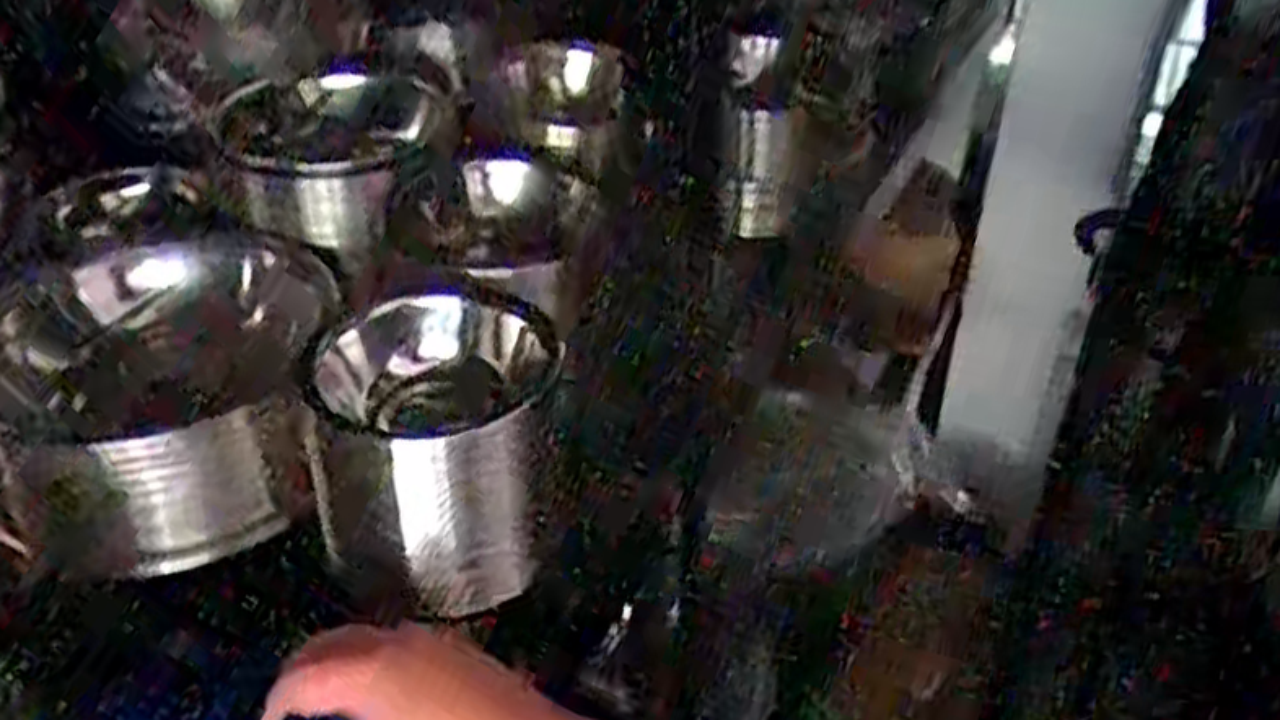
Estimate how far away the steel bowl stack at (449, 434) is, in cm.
55.1
